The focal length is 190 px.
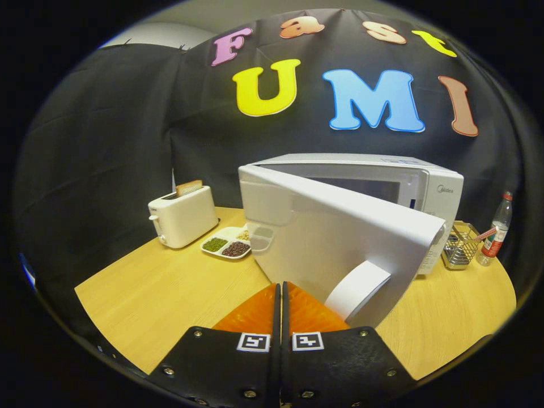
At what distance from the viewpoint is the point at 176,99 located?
0.76 meters

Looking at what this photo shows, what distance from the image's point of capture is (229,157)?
79.1cm

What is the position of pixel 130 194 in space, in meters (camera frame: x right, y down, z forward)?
(-0.688, -0.061, 0.707)

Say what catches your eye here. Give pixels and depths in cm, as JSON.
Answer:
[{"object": "food tray", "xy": [225, 246], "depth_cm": 48.2}, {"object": "microwave", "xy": [426, 187], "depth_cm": 20.7}, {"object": "toaster", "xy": [182, 215], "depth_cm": 49.2}]

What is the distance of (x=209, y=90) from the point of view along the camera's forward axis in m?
0.71

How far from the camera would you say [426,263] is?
24.7cm

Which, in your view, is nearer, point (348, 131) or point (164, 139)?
point (348, 131)

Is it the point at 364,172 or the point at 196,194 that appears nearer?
the point at 364,172

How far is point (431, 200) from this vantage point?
0.685 ft

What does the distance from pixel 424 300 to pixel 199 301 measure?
43.4 centimetres

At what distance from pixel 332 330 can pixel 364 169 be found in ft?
0.83

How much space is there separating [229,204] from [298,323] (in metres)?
0.82

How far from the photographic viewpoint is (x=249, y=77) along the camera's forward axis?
63.0 cm

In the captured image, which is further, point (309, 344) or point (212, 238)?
point (212, 238)

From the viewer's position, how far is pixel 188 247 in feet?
1.63

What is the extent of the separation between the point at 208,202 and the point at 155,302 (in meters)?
0.40

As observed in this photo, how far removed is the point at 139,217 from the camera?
0.76 metres

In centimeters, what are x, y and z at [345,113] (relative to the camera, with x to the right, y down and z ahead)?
(26.0, -38.3, 55.8)
